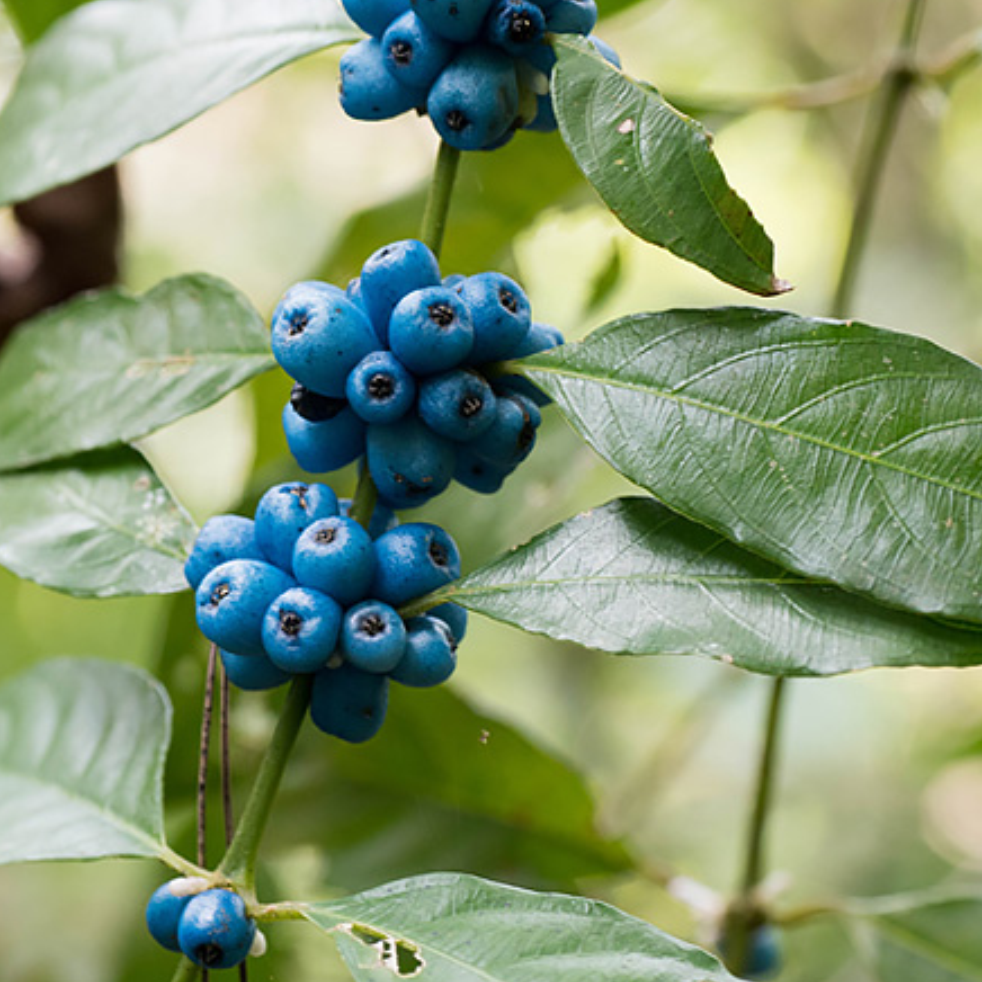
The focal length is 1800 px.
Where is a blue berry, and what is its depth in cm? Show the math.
Pixel: (320, 336)
Edges: (302, 282), (341, 397)
Apparent span = sqrt((341 - 302)^2 + (397 - 282)^2) = 121 px
True span ≈ 1.1 cm
Distance from the camera = focal length * true span / apparent span = 1800 * 1.1 / 121 = 16.4 cm
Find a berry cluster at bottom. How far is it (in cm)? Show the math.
Pixel: (325, 604)
Edges: (192, 550), (456, 656)
Apparent span = sqrt((456 - 192)^2 + (656 - 550)^2) = 284 px
True span ≈ 2.7 cm
Distance from the camera = focal length * true span / apparent span = 1800 * 2.7 / 284 = 17.1 cm
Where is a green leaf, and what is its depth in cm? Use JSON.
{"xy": [701, 602], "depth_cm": 16.5}
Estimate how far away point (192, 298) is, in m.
0.198
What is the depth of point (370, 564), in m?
0.169
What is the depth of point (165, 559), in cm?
18.8
